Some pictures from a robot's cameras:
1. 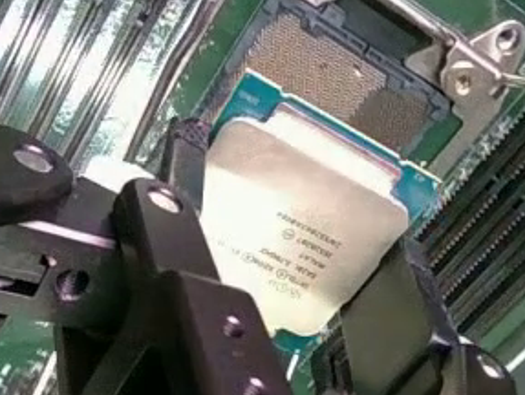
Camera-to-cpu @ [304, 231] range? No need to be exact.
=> roughly 15cm
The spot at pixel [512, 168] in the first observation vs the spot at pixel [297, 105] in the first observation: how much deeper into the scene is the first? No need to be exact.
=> roughly 4cm
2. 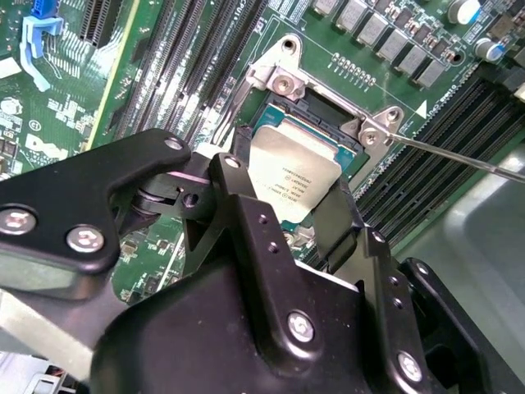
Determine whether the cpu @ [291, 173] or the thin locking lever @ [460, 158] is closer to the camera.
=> the thin locking lever
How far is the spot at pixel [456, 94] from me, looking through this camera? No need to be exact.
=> roughly 14cm
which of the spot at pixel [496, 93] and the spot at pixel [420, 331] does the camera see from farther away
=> the spot at pixel [496, 93]
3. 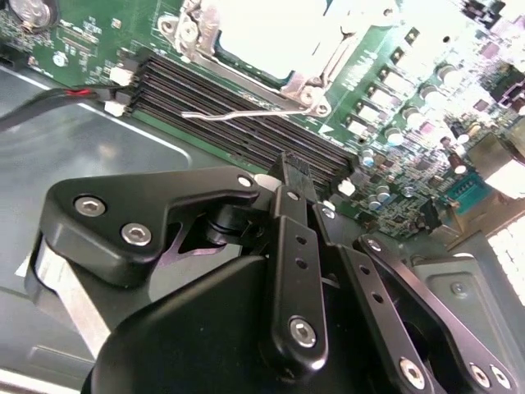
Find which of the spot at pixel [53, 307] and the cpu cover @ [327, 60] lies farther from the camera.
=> the cpu cover @ [327, 60]
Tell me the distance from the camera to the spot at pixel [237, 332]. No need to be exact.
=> roughly 7cm
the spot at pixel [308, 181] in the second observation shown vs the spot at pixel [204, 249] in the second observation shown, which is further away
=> the spot at pixel [308, 181] in the second observation shown
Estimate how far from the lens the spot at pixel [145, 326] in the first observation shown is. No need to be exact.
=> roughly 9cm
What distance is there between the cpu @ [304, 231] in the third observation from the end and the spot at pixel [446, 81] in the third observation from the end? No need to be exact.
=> roughly 5cm
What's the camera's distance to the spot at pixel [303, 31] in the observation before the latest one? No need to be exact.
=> roughly 13cm
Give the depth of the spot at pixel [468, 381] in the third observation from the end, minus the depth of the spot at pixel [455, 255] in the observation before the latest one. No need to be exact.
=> -5cm
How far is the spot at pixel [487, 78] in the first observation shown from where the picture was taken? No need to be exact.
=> roughly 17cm
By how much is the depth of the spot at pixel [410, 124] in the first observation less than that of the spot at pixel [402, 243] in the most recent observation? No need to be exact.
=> 7cm
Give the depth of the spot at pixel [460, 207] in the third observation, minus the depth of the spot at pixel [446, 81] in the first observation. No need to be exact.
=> 4cm
